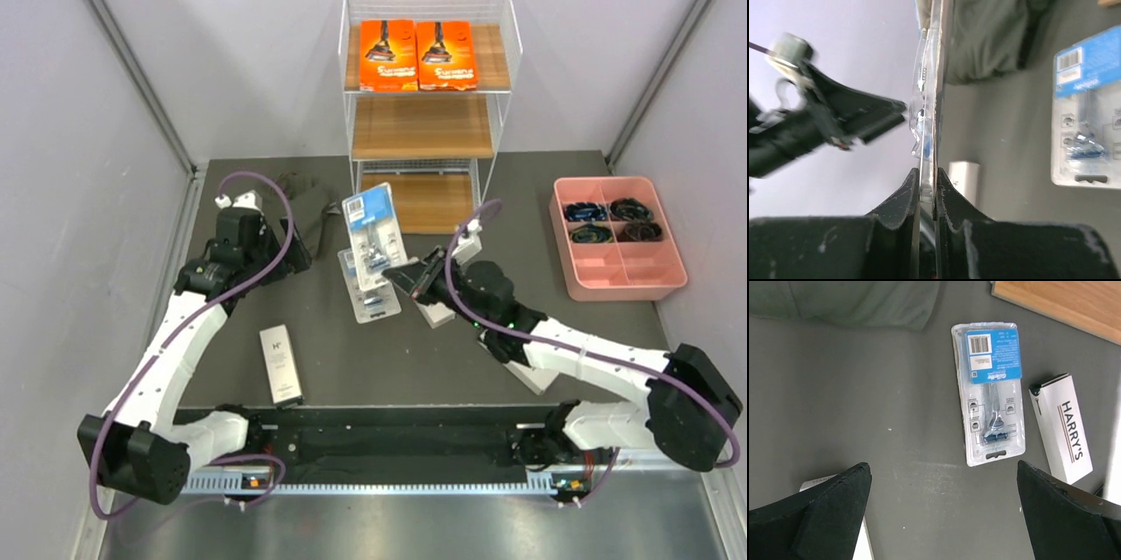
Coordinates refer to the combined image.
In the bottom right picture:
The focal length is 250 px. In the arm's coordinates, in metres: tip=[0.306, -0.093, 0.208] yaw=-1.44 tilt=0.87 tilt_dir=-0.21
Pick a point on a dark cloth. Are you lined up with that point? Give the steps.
Dark cloth: pixel (861, 303)
Going straight down, the gripper lands at: (891, 441)
Offset right in the image ≈ -0.039 m
Offset up in the image ≈ 0.136 m
Image right, in the arm's axes = (cos(yaw), sin(yaw)) = (cos(-1.44), sin(-1.44)) = (0.130, -0.991)
Image up, in the arm's axes = (-sin(yaw), cos(yaw)) = (0.991, 0.130)
Move = offset right · image right + offset up · image up = -0.039 · (0.130, -0.991) + 0.136 · (0.991, 0.130) = (0.130, 0.056) m
New position = tip + move = (0.306, -0.093) + (0.130, 0.056) = (0.436, -0.037) m
Distance to move = √(0.130² + 0.056²) = 0.142 m
Lined up (within 0.02 m)? 0.142 ≥ 0.02, so no
